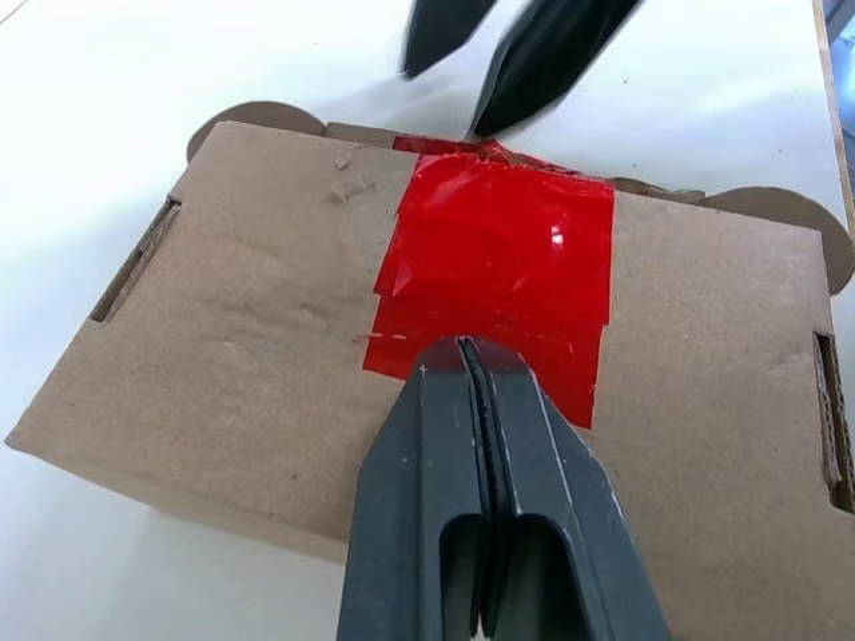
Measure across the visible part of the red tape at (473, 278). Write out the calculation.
True span ≈ 4.9 cm
Edges: (383, 260), (609, 307)
Span in pixels = √((609 − 383)² + (307 − 260)²) = 231 px
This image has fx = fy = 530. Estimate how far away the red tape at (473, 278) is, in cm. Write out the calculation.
Distance = focal length × true span ÷ span in pixels = 530 × 4.9 ÷ 231 = 11.2 cm
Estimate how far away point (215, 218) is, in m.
0.121
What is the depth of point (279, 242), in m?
0.118
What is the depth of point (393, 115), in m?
0.229
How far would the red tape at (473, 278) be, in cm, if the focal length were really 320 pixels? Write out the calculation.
Distance = focal length × true span ÷ span in pixels = 320 × 4.9 ÷ 231 = 6.8 cm
